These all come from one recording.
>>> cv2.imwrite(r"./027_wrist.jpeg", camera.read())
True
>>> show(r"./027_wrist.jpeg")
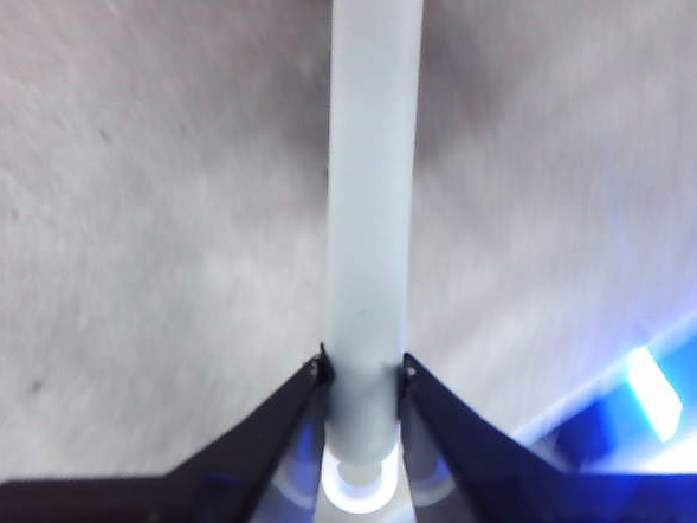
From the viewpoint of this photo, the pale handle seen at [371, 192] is 11.0 cm away.
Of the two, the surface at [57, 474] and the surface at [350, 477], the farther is the surface at [57, 474].
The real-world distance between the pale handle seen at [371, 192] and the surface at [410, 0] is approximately 3.8 cm.
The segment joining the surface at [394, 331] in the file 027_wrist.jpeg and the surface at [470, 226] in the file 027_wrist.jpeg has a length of 14.1 cm.
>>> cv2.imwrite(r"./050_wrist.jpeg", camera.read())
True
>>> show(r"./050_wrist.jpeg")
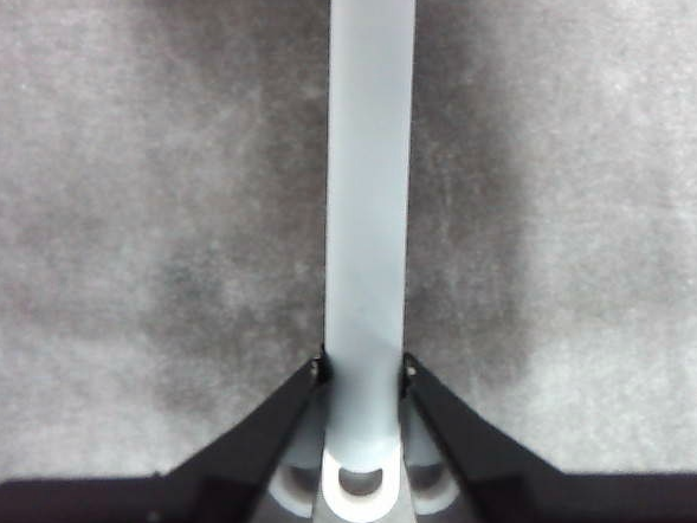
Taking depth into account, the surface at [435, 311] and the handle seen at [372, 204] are 4.1 cm apart.
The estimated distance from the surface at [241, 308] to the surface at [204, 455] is 5.4 cm.
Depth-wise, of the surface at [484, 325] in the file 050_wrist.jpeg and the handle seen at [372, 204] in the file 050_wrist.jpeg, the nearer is the handle seen at [372, 204] in the file 050_wrist.jpeg.
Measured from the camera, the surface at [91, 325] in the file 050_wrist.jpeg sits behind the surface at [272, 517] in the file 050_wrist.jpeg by 4.8 cm.
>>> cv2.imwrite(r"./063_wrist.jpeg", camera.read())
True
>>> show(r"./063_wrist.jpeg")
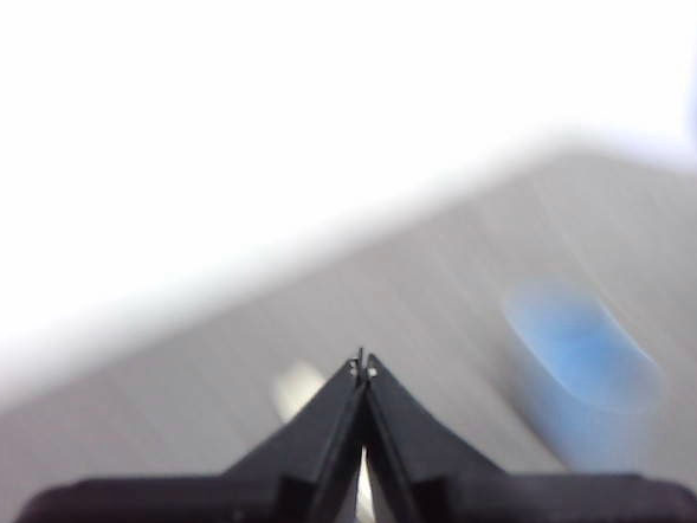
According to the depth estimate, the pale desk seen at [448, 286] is 71.2 cm from the camera.
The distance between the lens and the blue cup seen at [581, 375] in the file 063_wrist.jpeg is 43.0 cm.
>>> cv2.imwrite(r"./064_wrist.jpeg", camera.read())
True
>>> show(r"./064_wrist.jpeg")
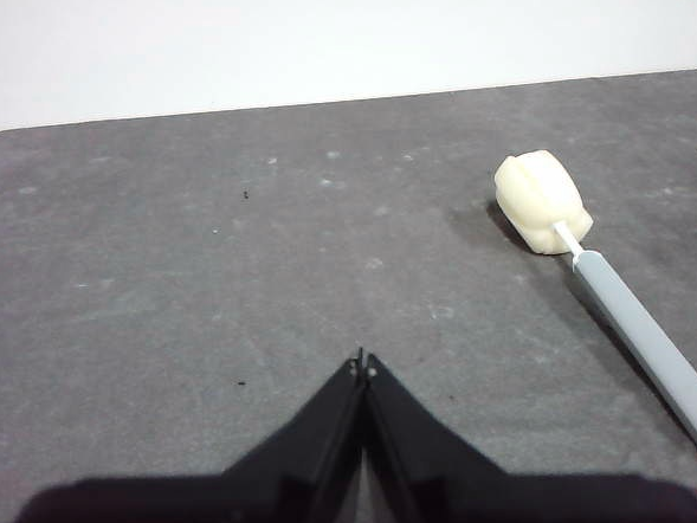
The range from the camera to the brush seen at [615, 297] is 30.8 cm.
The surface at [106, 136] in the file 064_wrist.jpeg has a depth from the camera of 64.4 cm.
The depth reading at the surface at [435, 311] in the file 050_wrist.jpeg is 13.9 cm.
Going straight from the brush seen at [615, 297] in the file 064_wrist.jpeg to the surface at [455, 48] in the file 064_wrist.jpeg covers 50.3 cm.
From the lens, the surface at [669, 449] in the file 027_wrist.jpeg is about 23.8 cm away.
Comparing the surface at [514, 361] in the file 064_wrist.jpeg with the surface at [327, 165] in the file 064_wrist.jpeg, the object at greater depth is the surface at [327, 165] in the file 064_wrist.jpeg.
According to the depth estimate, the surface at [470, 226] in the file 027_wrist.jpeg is 24.5 cm from the camera.
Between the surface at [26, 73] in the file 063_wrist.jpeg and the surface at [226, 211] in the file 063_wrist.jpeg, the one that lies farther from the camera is the surface at [226, 211] in the file 063_wrist.jpeg.
